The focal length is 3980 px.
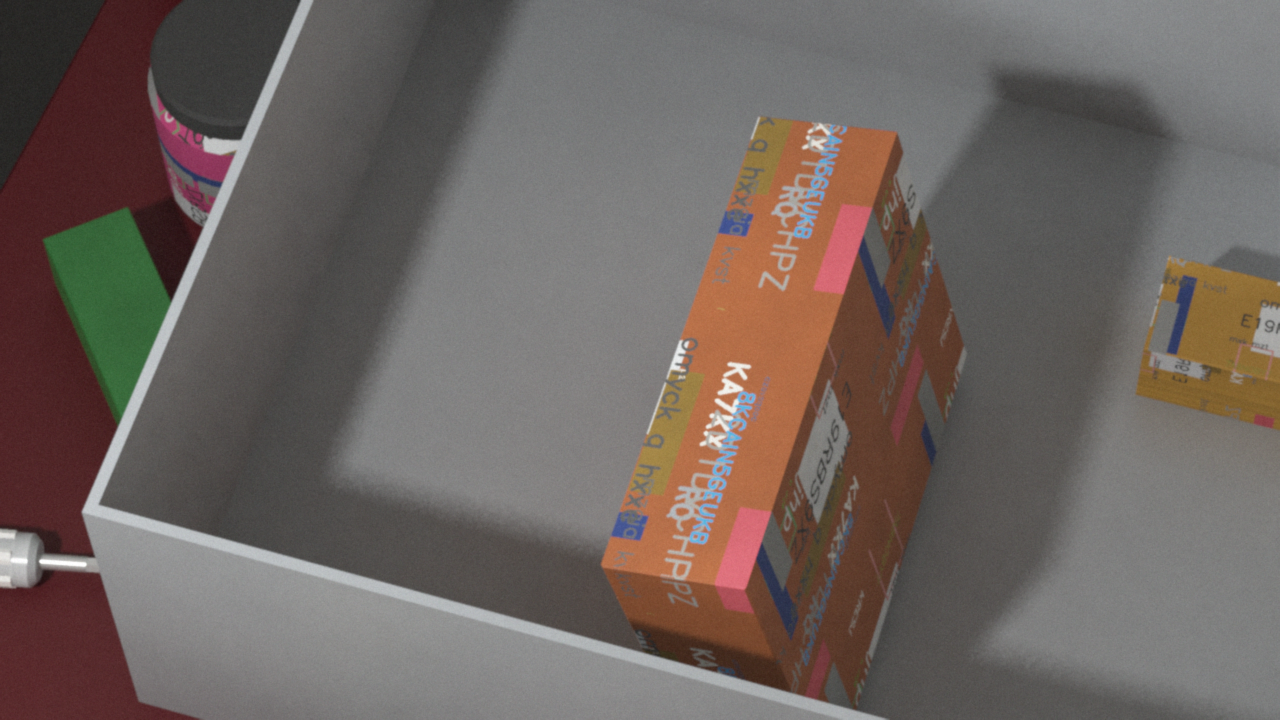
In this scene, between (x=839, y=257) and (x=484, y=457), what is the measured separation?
0.227 meters

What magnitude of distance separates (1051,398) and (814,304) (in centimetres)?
20.8

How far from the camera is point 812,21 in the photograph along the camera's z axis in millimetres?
1807

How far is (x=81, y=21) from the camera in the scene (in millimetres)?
2057

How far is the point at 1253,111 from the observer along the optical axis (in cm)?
176.2

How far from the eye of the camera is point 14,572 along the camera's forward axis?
168.4cm

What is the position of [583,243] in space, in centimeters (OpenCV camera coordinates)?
(-2.5, -5.2, 177.9)

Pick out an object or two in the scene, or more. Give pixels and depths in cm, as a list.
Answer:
- box [793, 421]: 153.5 cm

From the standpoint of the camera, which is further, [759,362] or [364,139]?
[364,139]

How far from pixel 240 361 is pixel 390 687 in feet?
0.574

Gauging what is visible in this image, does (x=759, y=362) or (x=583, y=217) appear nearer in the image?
(x=759, y=362)

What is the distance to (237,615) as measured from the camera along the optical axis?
1.565 meters

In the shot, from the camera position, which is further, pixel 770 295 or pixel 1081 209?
pixel 1081 209

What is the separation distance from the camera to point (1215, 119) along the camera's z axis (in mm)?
1776

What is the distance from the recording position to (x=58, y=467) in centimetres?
173.1

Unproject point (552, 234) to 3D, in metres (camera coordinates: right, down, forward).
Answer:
(-0.039, -0.056, 1.782)

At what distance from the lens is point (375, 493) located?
5.635ft

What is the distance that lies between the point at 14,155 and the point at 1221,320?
0.657m
